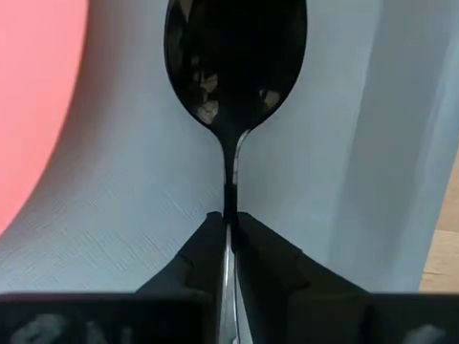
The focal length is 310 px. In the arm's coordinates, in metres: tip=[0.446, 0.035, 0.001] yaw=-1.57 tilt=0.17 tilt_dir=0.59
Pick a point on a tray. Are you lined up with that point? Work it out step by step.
Tray: at (138, 220)
Where the gripper would land: (234, 221)
Error right in the image ≈ -0.035 m
Error up in the image ≈ 0.000 m
Image right, in the arm's axes = (cos(yaw), sin(yaw)) = (cos(-1.57), sin(-1.57)) = (0.001, -1.000)
Image up, in the arm's axes = (-sin(yaw), cos(yaw)) = (1.000, 0.001)
Move = error right × image right + error up × image up = -0.035 × (0.001, -1.000) + 0.000 × (1.000, 0.001) = (0.000, 0.035) m
Target = tip + move = (0.446, 0.035) + (0.000, 0.035) = (0.446, 0.070) m
Length of the move = √(0.000² + 0.035²) = 0.035 m
Lined up (within 0.02 m)? 0.035 ≥ 0.02, so no
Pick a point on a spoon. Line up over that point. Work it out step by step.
Spoon: at (234, 67)
Where the gripper would land: (234, 221)
Error right in the image ≈ -0.001 m
Error up in the image ≈ 0.052 m
Image right, in the arm's axes = (cos(yaw), sin(yaw)) = (cos(-1.57), sin(-1.57)) = (0.001, -1.000)
Image up, in the arm's axes = (-sin(yaw), cos(yaw)) = (1.000, 0.001)
Move = error right × image right + error up × image up = -0.001 × (0.001, -1.000) + 0.052 × (1.000, 0.001) = (0.052, 0.001) m
Target = tip + move = (0.446, 0.035) + (0.052, 0.001) = (0.498, 0.036) m
Length of the move = √(0.052² + 0.001²) = 0.052 m
Lined up before the move (within 0.02 m)? 0.052 ≥ 0.02, so no
